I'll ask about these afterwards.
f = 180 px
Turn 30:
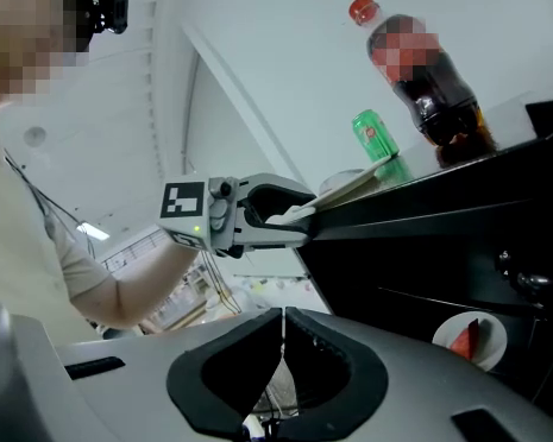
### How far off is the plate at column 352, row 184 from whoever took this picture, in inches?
Its depth is about 7.3 in.

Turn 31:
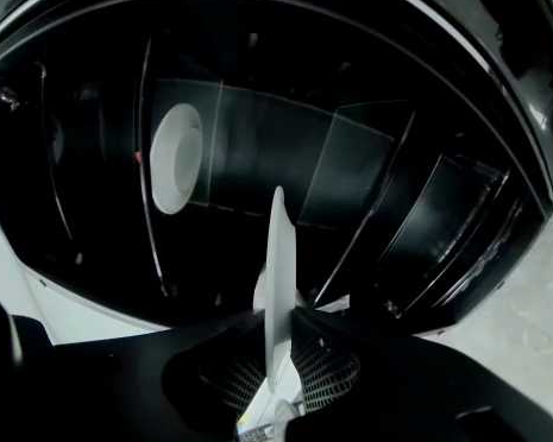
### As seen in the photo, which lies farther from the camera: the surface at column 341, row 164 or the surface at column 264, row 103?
the surface at column 341, row 164

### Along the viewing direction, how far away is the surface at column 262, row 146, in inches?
Close to 14.5 in.

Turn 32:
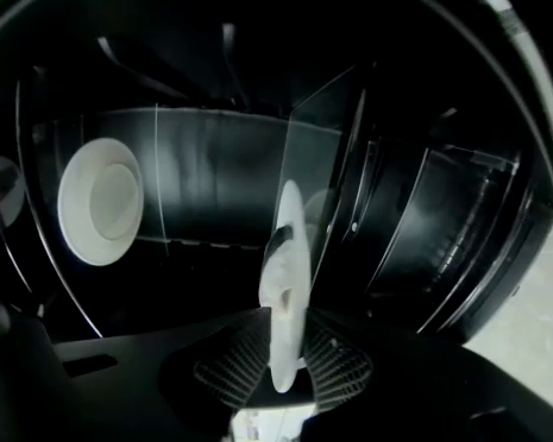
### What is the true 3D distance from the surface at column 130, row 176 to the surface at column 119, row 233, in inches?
Estimated: 3.1 in.

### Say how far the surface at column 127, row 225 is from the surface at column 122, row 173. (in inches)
Somewhere around 2.9 in.

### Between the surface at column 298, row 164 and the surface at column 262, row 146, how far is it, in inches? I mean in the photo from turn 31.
The distance is about 3.4 in.

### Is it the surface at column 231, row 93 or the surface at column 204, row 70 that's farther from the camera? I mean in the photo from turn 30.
I think the surface at column 204, row 70.

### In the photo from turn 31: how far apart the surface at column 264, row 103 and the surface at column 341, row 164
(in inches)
approx 8.1 in

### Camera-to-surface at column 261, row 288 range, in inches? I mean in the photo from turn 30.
84.3 in or so.

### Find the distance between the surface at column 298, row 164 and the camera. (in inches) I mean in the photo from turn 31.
15.2 in.

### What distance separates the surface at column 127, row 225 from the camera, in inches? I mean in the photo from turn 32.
Approximately 8.5 in.

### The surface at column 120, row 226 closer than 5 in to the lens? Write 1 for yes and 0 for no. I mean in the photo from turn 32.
0

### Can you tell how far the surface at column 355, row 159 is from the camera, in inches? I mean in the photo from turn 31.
I'd estimate 14.5 in.

